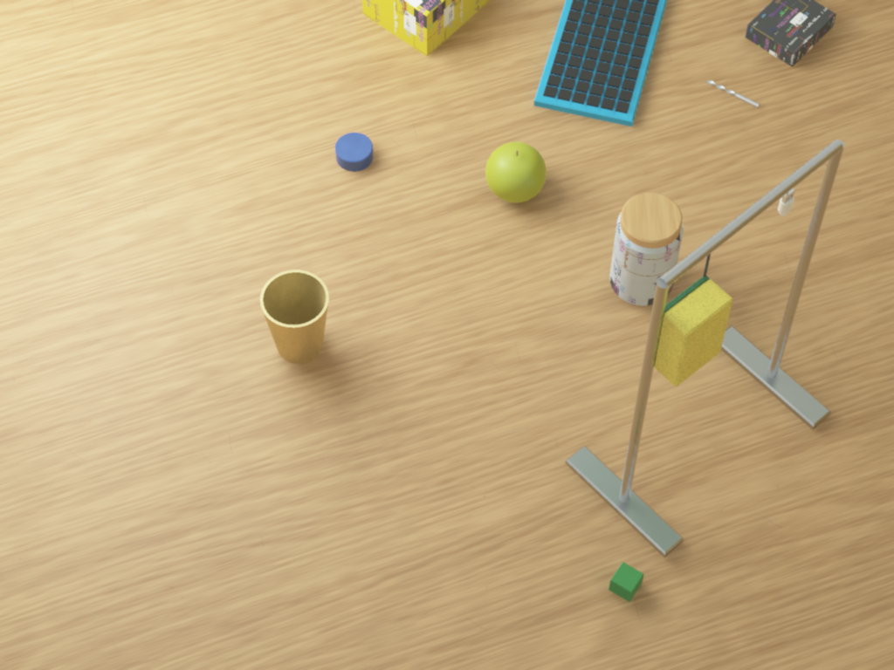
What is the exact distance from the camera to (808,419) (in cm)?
223.4

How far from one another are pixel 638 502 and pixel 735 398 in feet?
0.618

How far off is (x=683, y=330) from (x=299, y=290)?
58.1cm

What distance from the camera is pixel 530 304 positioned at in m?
2.330

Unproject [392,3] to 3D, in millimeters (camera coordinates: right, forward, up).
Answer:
(-71, 2503, 430)

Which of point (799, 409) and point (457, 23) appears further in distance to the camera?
point (457, 23)

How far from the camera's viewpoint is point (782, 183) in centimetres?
185.9

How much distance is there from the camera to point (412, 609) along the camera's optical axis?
2.118 metres

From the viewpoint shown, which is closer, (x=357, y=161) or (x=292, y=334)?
(x=292, y=334)

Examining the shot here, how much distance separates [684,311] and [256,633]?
2.010 ft

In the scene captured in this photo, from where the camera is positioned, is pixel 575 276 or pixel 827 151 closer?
pixel 827 151

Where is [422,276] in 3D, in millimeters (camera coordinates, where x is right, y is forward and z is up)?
(-29, 2350, 71)

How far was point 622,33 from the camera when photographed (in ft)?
8.317

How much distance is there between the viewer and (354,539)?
7.096 ft

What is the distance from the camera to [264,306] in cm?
221.0

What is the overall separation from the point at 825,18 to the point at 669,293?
0.478 m

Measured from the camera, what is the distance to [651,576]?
2.141m

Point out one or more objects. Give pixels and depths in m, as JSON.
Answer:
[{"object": "sponge", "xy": [692, 330], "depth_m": 1.840}]
